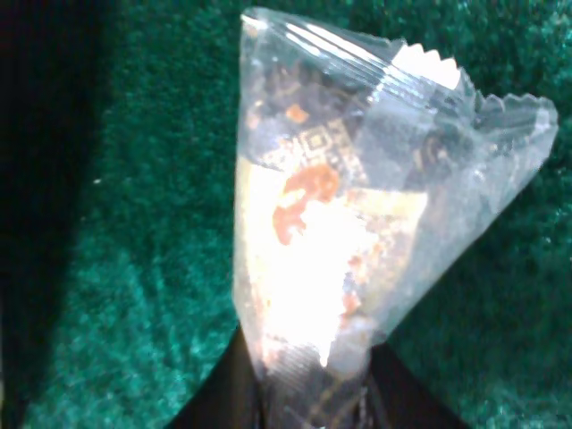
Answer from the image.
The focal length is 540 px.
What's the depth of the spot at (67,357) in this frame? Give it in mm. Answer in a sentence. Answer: I'd estimate 167 millimetres.
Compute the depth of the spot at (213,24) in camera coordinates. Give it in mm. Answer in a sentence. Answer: The camera is 125 millimetres from the spot at (213,24).
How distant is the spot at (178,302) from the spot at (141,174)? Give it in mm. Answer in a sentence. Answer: The distance is about 39 millimetres.
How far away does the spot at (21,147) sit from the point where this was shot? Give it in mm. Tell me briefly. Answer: Around 143 millimetres.
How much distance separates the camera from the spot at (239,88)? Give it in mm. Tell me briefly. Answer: Roughly 129 millimetres.
